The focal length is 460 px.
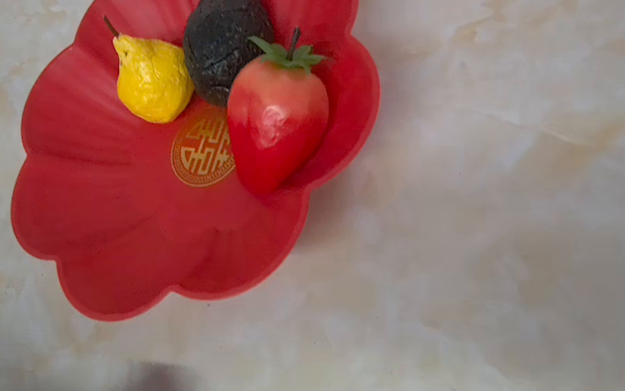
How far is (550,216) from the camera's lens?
0.812ft

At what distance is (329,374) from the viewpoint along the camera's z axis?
245 millimetres

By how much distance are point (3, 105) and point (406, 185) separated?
0.379m

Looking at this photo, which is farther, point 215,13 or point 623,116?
point 215,13

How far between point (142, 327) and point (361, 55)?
206 mm

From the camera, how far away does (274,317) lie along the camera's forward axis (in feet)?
0.873

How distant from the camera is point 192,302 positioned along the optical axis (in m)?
0.284

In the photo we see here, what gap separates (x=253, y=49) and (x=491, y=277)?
0.184m

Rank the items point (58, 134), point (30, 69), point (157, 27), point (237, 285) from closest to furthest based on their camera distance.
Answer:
point (237, 285)
point (58, 134)
point (157, 27)
point (30, 69)

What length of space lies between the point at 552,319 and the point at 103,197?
0.946ft

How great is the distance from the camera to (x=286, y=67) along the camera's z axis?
0.261 m

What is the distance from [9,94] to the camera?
0.424 m

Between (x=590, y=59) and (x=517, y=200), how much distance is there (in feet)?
0.280

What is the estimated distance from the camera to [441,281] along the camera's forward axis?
24.9 cm

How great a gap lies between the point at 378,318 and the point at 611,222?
12.0 centimetres

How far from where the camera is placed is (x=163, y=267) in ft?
0.915

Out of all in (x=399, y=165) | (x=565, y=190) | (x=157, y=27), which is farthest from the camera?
(x=157, y=27)

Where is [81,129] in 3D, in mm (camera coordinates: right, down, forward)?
(-173, -45, 336)

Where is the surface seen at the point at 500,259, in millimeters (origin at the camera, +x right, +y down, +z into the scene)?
(96, 32, 245)

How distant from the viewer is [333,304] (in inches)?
10.22

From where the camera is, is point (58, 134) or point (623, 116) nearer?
point (623, 116)

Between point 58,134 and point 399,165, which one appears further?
point 58,134

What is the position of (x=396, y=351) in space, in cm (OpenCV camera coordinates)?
(4.4, 7.7, 24.0)
